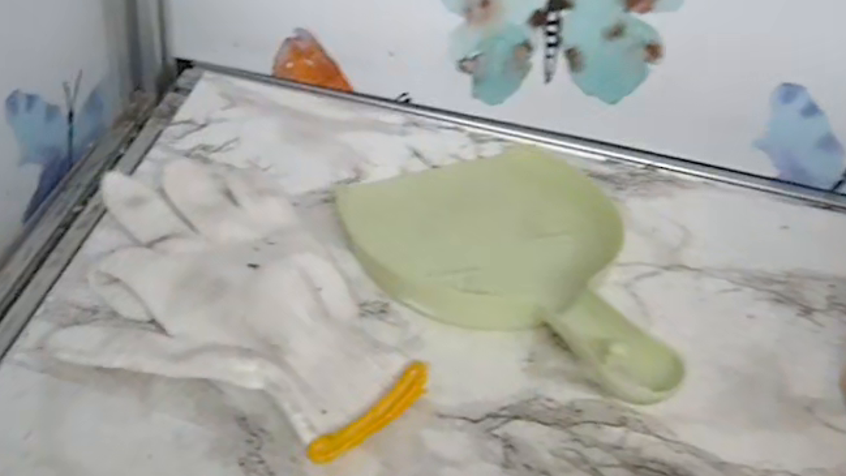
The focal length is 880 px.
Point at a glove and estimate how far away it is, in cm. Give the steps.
Pixel: (226, 287)
Edges: (114, 249), (426, 373)
Size in the image = √((426 − 114)² + (373 − 249)²) = 336 px
Real size ≈ 16.6 cm
Distance from the camera = focal length × real size ÷ size in the image = 880 × 16.6 ÷ 336 = 43.5 cm
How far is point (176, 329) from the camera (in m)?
0.416
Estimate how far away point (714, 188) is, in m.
0.532
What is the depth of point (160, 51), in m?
0.615
